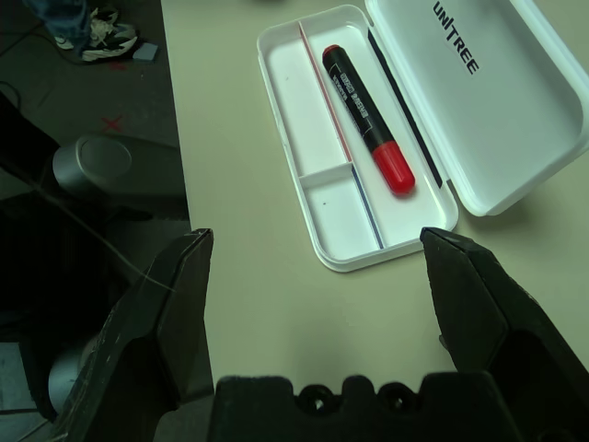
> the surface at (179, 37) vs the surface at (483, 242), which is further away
surface at (179, 37)
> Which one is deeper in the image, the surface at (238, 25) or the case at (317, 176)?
surface at (238, 25)
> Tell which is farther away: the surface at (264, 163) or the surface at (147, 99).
surface at (147, 99)
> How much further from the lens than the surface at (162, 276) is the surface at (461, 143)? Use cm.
12.0
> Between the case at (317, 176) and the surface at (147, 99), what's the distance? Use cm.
118.4
